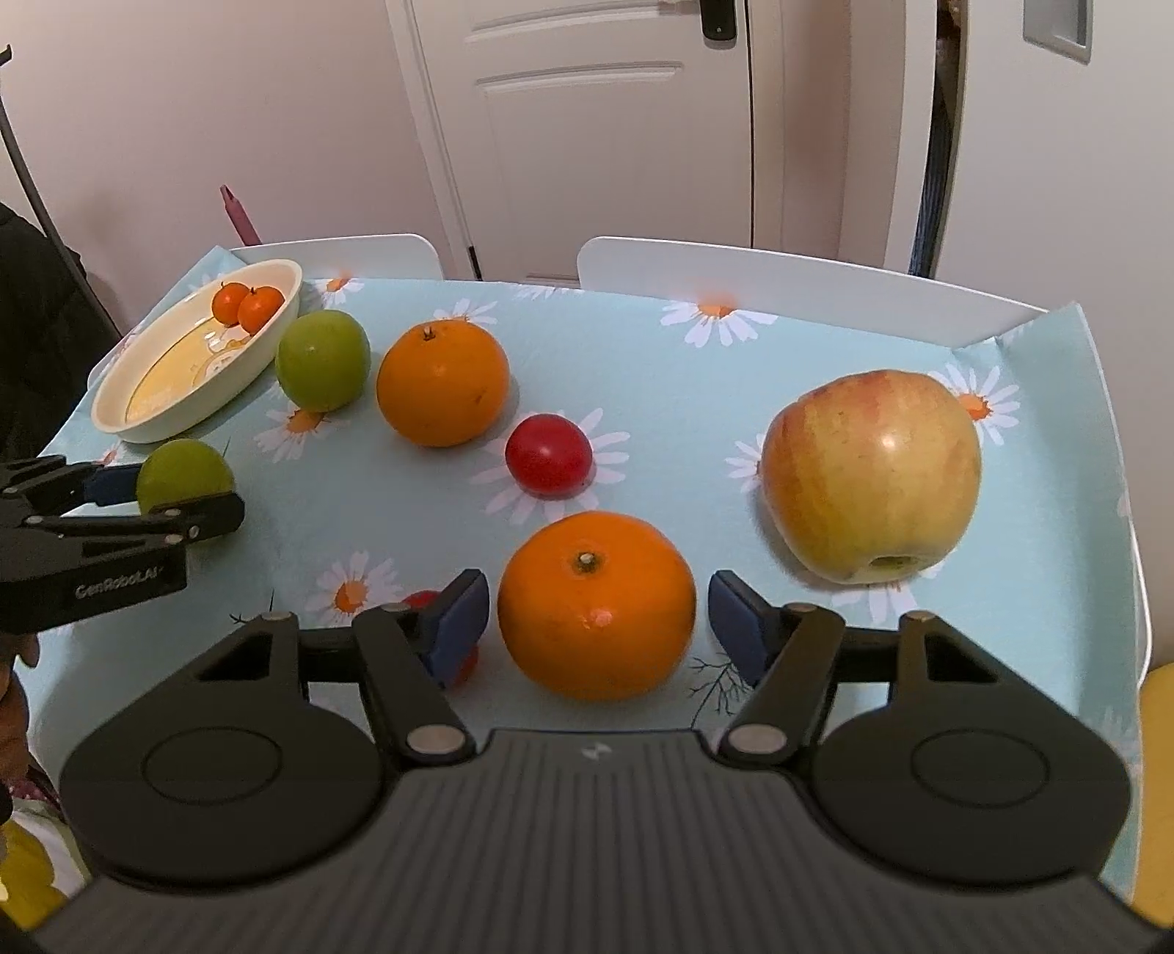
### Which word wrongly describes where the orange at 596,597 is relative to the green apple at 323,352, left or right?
left

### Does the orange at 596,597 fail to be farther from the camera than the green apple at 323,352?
yes

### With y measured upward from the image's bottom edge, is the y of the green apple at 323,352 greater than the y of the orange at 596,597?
yes

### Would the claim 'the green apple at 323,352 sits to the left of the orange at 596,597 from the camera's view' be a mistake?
no

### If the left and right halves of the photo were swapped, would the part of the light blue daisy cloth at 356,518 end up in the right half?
yes

